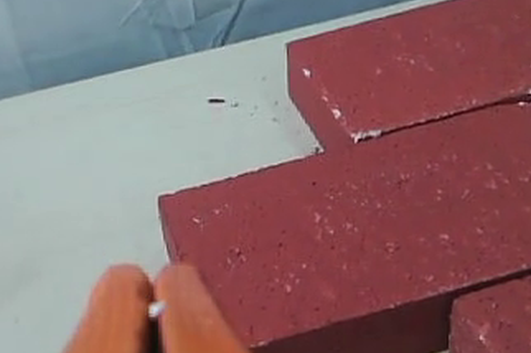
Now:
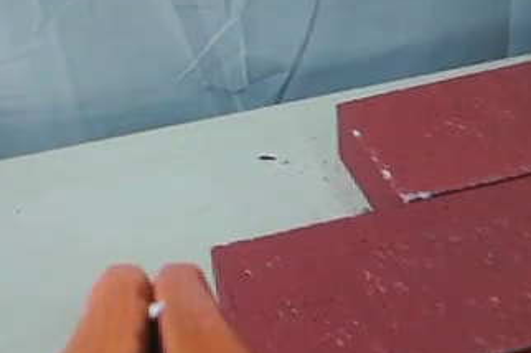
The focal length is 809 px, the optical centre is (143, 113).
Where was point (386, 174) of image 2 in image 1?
[336, 113]
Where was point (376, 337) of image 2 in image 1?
[326, 280]
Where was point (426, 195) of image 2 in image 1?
[376, 133]
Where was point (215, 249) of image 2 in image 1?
[162, 198]
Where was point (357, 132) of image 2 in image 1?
[307, 71]
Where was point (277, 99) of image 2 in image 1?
[226, 36]
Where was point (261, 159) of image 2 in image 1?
[210, 102]
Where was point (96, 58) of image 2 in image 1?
[36, 2]
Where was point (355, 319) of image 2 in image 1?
[304, 263]
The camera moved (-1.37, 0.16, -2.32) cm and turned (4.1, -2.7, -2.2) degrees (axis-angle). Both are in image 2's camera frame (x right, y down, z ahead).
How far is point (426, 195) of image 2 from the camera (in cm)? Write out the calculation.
Same point in image 1: (376, 133)
Lens distortion: small
Corrected for the turn = (376, 133) rotated by (-4.1, 2.7, 2.2) degrees = (417, 202)
Parallax in x = 417 - 426 = -9 px, too small to triangulate
Depth by eye ≈ 51.5 cm
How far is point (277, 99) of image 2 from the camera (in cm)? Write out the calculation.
Same point in image 1: (226, 36)
Lens distortion: small
Corrected for the turn = (226, 36) rotated by (-4.1, 2.7, 2.2) degrees = (266, 98)
Parallax in x = 266 - 277 = -11 px
Pixels from centre = 266 - 143 = 123 px
Depth = (focal length × move right - pixels from centre × move ahead) / parallax = (809 × (-1.37) - 123 × (-2.32)) / (-11) = (-1108.33 - (-285.36)) / (-11) = -822.97 / (-11) = 74.8 cm
